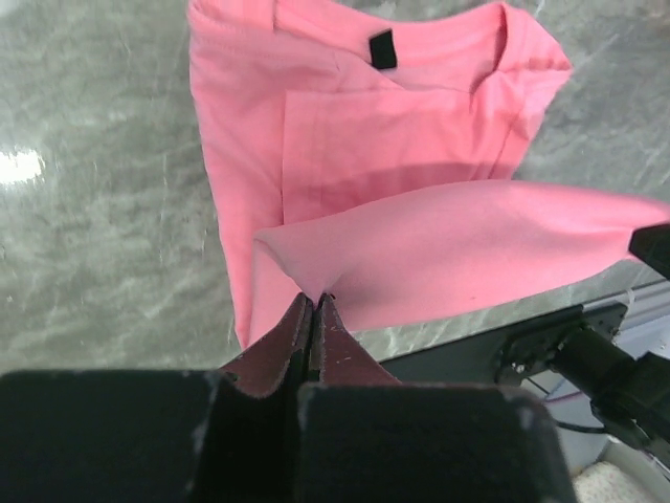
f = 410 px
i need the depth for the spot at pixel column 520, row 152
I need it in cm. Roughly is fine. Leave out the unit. 29
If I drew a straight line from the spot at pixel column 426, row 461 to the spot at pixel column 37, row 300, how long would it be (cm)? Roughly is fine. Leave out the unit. 25
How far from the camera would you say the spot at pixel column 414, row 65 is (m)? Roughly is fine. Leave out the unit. 0.24
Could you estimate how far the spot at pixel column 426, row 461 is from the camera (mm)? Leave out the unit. 30
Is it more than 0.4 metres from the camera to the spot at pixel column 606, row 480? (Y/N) Y
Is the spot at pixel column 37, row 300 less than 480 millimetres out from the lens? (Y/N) Y
